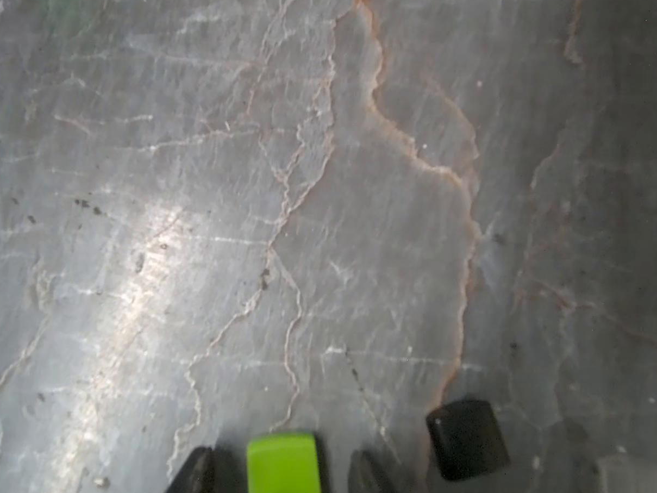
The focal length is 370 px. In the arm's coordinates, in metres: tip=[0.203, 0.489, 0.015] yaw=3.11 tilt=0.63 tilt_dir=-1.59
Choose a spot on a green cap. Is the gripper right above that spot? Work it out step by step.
Green cap: at (283, 476)
Where the gripper would land: (288, 466)
Error right in the picture ≈ -0.001 m
Error up in the picture ≈ -0.001 m
Picture right, in the arm's axes = (cos(yaw), sin(yaw)) = (cos(3.11), sin(3.11)) = (-1.000, 0.032)
Picture up, in the arm's axes = (-sin(yaw), cos(yaw)) = (-0.032, -1.000)
Move = error right × picture right + error up × picture up = -0.001 × (-1.000, 0.032) + (-0.001) × (-0.032, -1.000) = (0.001, 0.001) m
Target = tip + move = (0.203, 0.489) + (0.001, 0.001) = (0.204, 0.490) m
Length of the move = √(0.001² + 0.001²) = 0.001 m
Lined up (within 0.02 m)? 0.001 < 0.02, so yes
